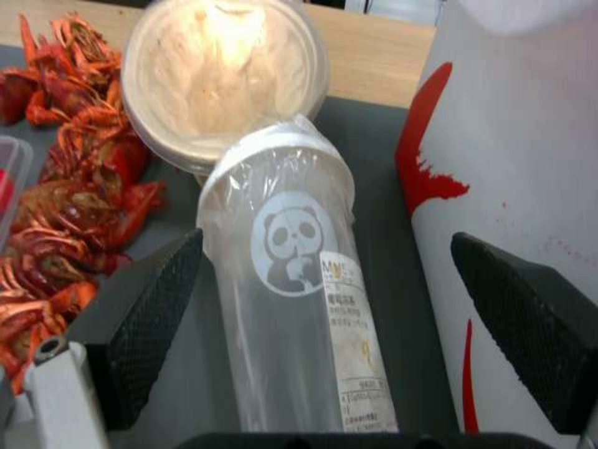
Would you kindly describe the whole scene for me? A tall, clear container with a white panda logo and a printed label lies between two dark gripper fingers on a dark surface. Behind it is a round, lidded container with beige contents, and a row of reddish crayfish is on the left. A large white object with red markings stands on the right.
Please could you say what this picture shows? The picture shows a gripper reaching towards a clear container with a panda logo, with crayfish, a round lidded container and a white object with red markings around it.
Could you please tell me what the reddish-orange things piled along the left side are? They appear to be cooked crayfish.
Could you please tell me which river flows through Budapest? The Danube
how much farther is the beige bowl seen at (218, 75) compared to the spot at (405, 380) 10.8 centimetres
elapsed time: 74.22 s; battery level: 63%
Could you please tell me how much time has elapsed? The elapsed time is 74.22 seconds.
